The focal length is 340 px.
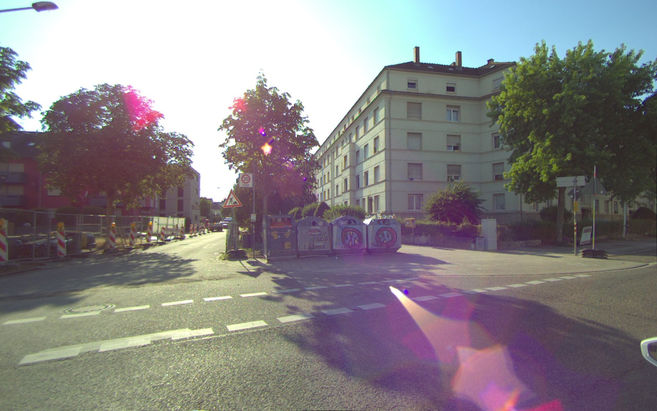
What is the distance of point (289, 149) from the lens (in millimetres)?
16167

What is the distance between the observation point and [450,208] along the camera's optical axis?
21.9m

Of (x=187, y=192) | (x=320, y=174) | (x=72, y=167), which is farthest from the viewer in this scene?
(x=187, y=192)

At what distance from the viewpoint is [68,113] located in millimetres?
19862

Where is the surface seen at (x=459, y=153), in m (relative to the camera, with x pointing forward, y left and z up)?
(35.18, -13.45, 5.48)

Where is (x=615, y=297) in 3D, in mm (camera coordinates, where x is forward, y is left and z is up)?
(6186, -5223, -1581)

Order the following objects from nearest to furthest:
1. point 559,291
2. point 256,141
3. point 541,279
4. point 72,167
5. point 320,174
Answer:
1. point 559,291
2. point 541,279
3. point 256,141
4. point 72,167
5. point 320,174

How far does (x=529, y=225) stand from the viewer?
63.3 feet

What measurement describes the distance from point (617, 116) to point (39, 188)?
57977 millimetres

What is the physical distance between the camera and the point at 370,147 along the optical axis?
37.3 m

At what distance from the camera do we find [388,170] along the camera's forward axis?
33.4 meters

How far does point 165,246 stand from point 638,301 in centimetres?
2103

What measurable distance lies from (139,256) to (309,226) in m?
7.38

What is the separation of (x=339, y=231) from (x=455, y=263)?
4.99 metres

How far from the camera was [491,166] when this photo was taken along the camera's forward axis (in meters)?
34.6

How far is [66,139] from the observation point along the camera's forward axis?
19.7 metres

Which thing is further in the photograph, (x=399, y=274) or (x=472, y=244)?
(x=472, y=244)

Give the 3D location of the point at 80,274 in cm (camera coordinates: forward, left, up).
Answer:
(908, 676, -173)

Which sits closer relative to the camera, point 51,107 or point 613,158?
point 613,158

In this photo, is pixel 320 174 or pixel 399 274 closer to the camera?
pixel 399 274

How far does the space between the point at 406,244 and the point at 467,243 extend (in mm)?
3043

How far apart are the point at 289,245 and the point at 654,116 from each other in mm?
17754

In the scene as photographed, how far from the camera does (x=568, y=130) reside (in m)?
17.3
